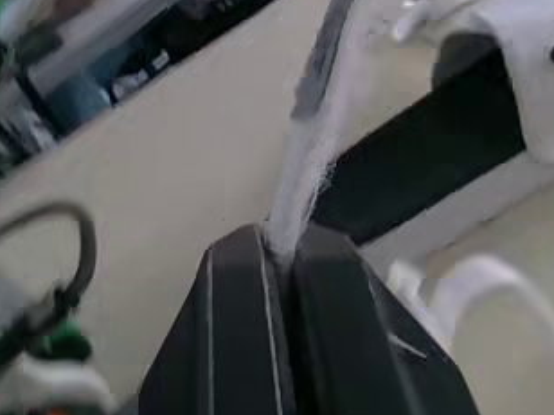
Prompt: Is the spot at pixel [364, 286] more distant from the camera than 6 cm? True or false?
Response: True.

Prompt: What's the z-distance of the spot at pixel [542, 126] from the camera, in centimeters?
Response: About 33.5 cm.

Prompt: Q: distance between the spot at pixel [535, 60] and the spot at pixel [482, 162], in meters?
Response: About 0.057 m.

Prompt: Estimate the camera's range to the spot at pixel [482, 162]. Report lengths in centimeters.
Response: About 35.8 cm.

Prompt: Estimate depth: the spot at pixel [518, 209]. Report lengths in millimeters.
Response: About 351 mm.

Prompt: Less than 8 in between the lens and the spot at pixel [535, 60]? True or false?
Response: False.

